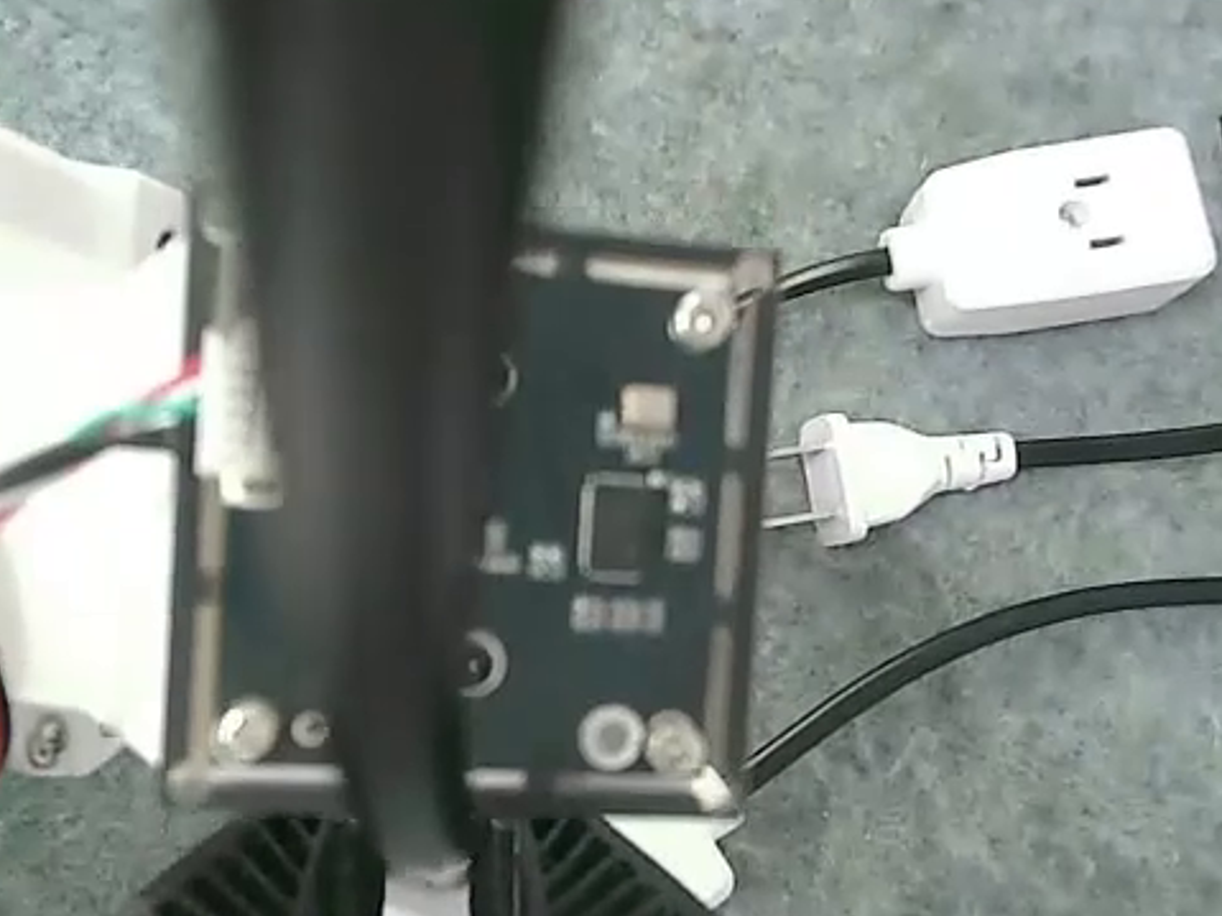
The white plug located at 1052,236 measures 3.2 centimeters across.
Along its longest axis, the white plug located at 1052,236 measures 5.6 centimeters.
